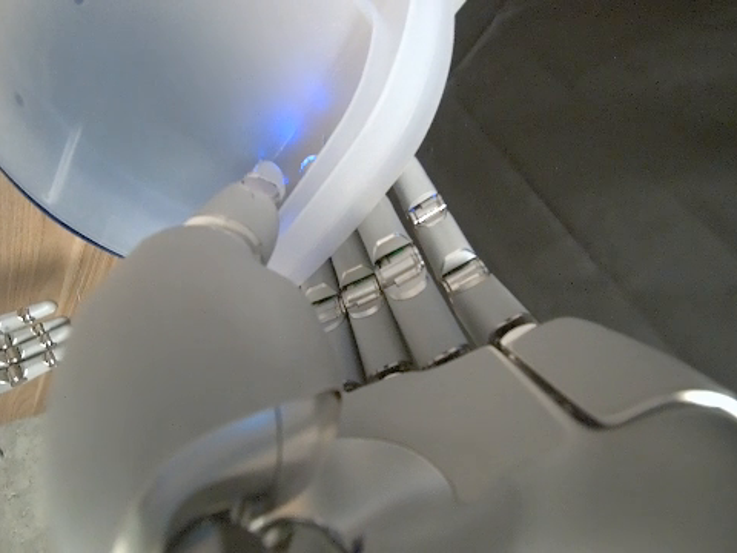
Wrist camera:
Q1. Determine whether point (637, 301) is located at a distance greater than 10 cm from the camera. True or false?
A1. true

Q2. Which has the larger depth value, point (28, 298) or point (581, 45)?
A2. point (28, 298)

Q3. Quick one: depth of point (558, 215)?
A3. 40.7 cm

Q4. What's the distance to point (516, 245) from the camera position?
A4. 43.5 cm

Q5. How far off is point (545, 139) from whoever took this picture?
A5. 40.9 cm

